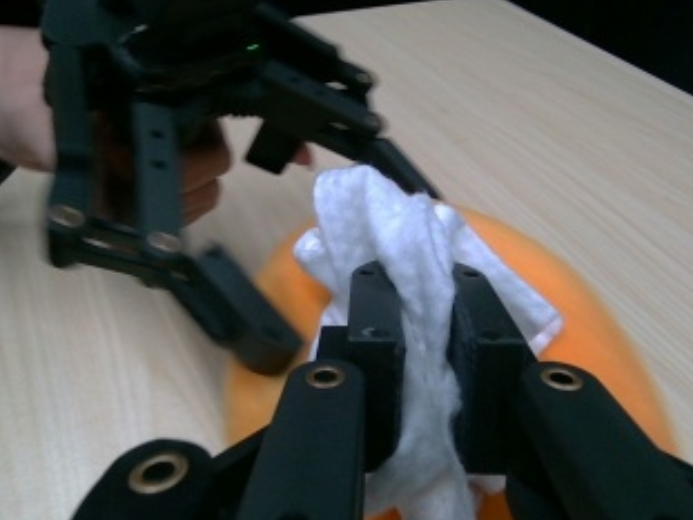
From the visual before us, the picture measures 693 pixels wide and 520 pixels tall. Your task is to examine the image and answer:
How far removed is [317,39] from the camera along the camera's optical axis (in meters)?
0.181

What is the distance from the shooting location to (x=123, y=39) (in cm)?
13.6

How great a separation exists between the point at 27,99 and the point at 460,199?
9.49 inches

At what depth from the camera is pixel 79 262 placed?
12.9 cm

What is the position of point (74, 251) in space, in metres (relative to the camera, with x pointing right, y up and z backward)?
(-0.069, 0.002, -0.125)

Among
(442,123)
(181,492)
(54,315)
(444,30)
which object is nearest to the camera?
(181,492)

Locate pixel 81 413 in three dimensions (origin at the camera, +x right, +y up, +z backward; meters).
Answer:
(-0.111, -0.064, -0.206)

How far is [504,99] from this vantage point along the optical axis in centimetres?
42.7

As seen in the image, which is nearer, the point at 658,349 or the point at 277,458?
the point at 277,458

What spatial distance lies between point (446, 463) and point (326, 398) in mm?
28

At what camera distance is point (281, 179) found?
0.326 m

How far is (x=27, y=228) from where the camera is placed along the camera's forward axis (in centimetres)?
28.0

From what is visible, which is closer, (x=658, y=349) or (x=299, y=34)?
(x=299, y=34)

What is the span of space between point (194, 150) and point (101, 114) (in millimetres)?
38

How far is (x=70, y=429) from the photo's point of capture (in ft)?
0.659

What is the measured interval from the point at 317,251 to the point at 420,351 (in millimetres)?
36

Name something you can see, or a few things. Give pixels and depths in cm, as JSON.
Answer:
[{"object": "crumpled white wipe", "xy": [395, 235], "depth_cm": 9.5}]

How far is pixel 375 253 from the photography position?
0.324ft
